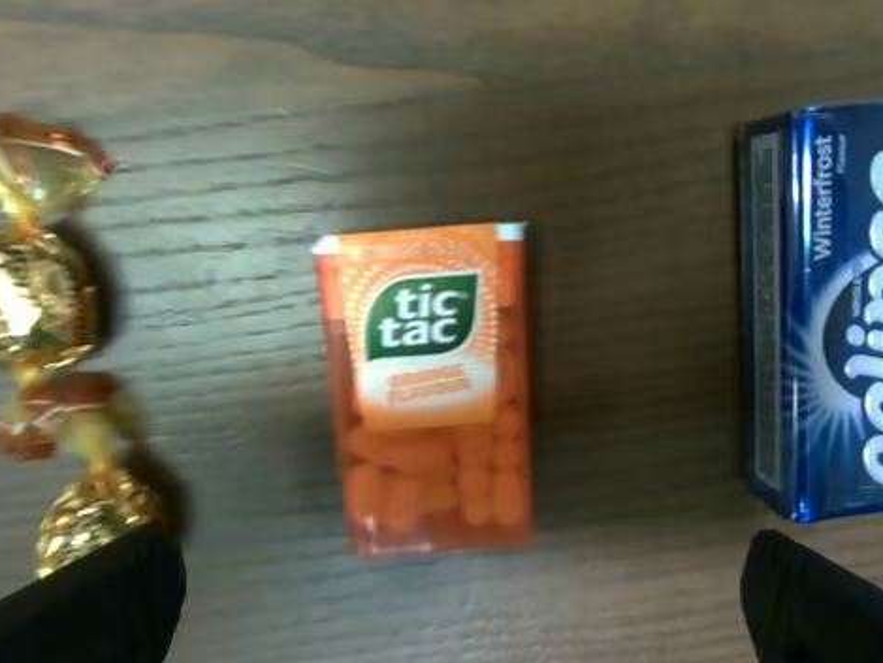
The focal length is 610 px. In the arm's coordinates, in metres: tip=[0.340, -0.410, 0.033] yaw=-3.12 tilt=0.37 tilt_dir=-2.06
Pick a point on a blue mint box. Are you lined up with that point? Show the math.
Blue mint box: at (874, 302)
Spot straight below the gripper: (438, 509)
Error right in the image: about 0.078 m
Error up in the image: about 0.040 m
Image right, in the arm's axes = (cos(yaw), sin(yaw)) = (cos(-3.12), sin(-3.12)) = (-1.000, -0.022)
Image up, in the arm's axes = (-sin(yaw), cos(yaw)) = (0.022, -1.000)
Move = error right * image right + error up * image up = 0.078 * (-1.000, -0.022) + 0.040 * (0.022, -1.000) = (-0.077, -0.042) m
New position = tip + move = (0.340, -0.410) + (-0.077, -0.042) = (0.263, -0.452) m
Distance to move = sqrt((-0.077)^2 + (-0.042)^2) = 0.088 m
Lined up (within 0.02 m)? 0.088 >= 0.02, so no
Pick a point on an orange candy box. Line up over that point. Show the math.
Orange candy box: at (424, 392)
Spot straight below the gripper: (438, 509)
Error right in the image: about -0.003 m
Error up in the image: about 0.023 m
Image right, in the arm's axes = (cos(yaw), sin(yaw)) = (cos(-3.12), sin(-3.12)) = (-1.000, -0.022)
Image up, in the arm's axes = (-sin(yaw), cos(yaw)) = (0.022, -1.000)
Move = error right * image right + error up * image up = -0.003 * (-1.000, -0.022) + 0.023 * (0.022, -1.000) = (0.004, -0.023) m
New position = tip + move = (0.340, -0.410) + (0.004, -0.023) = (0.344, -0.433) m
Distance to move = sqrt(0.004^2 + (-0.023)^2) = 0.023 m
Lined up before moving (within 0.02 m)? 0.023 >= 0.02, so no
